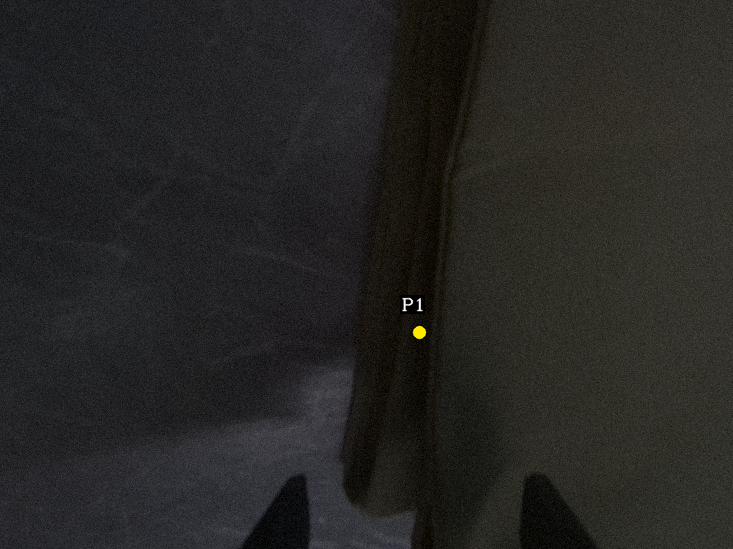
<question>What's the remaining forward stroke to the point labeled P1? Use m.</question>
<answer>The gripper's remaining advance to be level with the point labeled P1 is 0.03 m.</answer>
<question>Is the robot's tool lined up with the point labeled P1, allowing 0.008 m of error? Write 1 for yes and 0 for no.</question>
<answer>0</answer>
